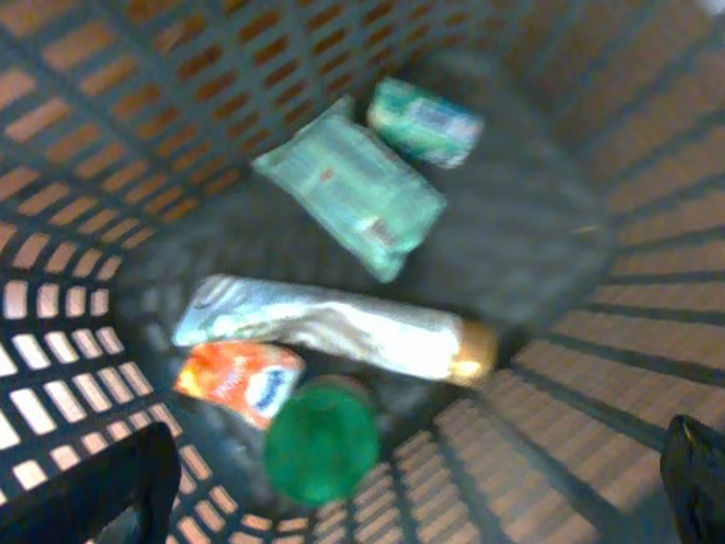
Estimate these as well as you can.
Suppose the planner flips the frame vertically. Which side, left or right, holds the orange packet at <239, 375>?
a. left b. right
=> a
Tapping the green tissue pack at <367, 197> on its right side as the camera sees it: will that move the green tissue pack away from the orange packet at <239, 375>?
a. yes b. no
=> b
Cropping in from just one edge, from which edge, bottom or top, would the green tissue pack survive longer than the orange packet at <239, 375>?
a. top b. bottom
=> b
